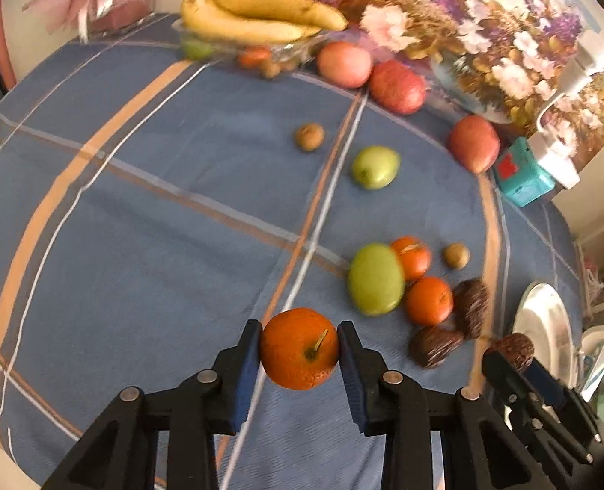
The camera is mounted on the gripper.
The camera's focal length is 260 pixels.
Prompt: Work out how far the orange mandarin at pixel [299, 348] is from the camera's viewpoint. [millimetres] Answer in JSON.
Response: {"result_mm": 93}

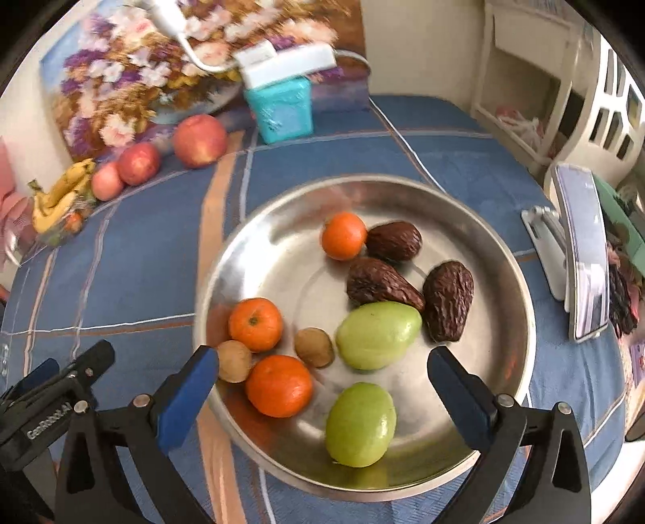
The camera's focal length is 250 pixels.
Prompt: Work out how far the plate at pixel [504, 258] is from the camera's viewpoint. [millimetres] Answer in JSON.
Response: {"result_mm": 149}

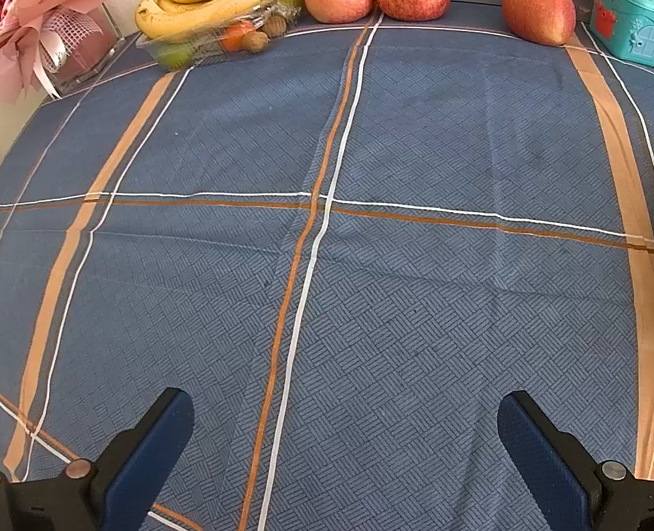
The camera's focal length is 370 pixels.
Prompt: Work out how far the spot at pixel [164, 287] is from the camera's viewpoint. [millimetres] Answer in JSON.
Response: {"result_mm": 225}

